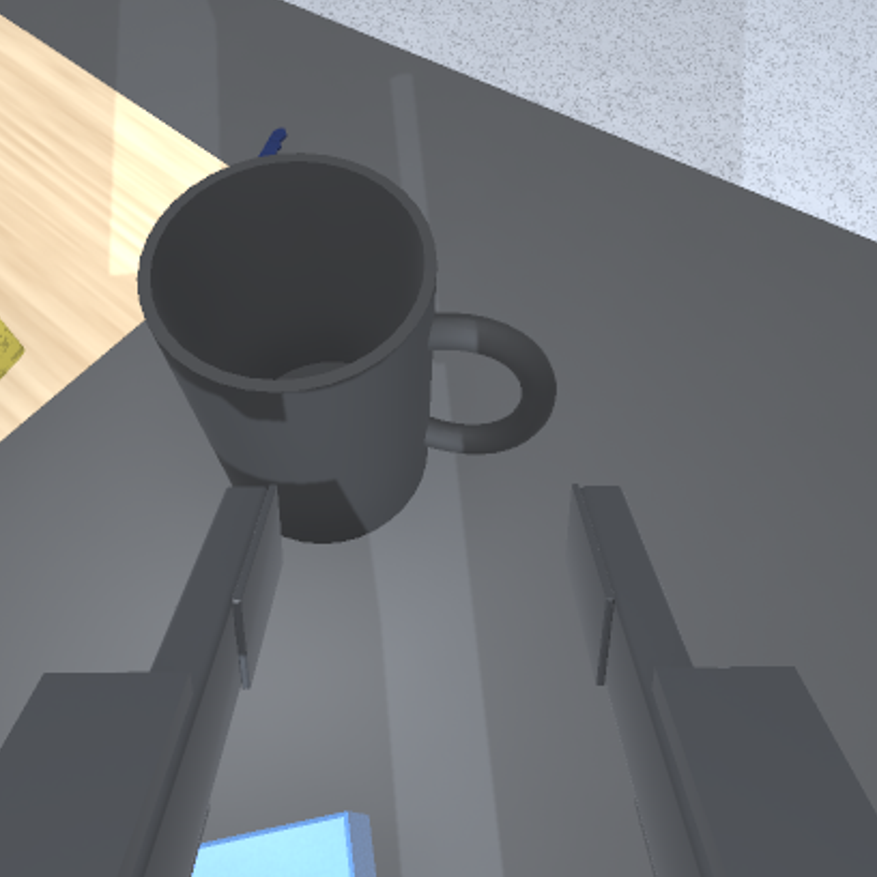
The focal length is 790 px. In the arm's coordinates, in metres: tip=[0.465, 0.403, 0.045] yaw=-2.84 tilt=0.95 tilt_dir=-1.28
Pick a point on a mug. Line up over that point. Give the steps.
Mug: pixel (312, 306)
Where the gripper would land if lowered straight down: (418, 643)
Gap right in the picture ≈ -0.037 m
Gap up in the picture ≈ 0.100 m
Picture right, in the arm's axes = (cos(yaw), sin(yaw)) = (cos(-2.84), sin(-2.84)) = (-0.955, -0.297)
Picture up, in the arm's axes = (-sin(yaw), cos(yaw)) = (0.297, -0.955)
Move = gap right × picture right + gap up × picture up = -0.037 × (-0.955, -0.297) + 0.100 × (0.297, -0.955) = (0.065, -0.085) m
Target = tip + move = (0.465, 0.403) + (0.065, -0.085) = (0.530, 0.318) m
Length of the move = √(0.065² + (-0.085)²) = 0.107 m
Lined up before moving (within 0.02 m)? 0.107 ≥ 0.02, so no
